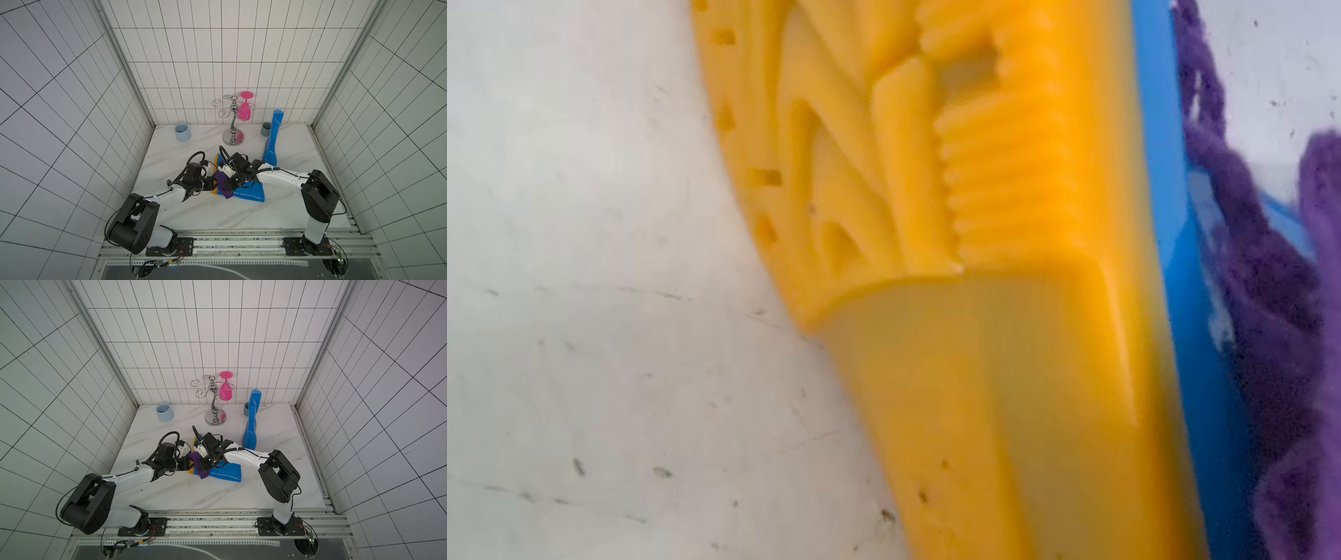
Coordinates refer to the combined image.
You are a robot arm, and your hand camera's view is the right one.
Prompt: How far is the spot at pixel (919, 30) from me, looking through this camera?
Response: Approximately 7.4 centimeters.

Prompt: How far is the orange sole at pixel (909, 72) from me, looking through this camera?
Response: Approximately 7.4 centimeters.

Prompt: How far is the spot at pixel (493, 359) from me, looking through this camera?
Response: Approximately 11.3 centimeters.

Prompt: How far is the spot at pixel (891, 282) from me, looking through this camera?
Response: Approximately 8.6 centimeters.

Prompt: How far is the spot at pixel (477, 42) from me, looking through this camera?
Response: Approximately 12.1 centimeters.

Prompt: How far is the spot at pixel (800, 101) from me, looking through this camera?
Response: Approximately 9.8 centimeters.

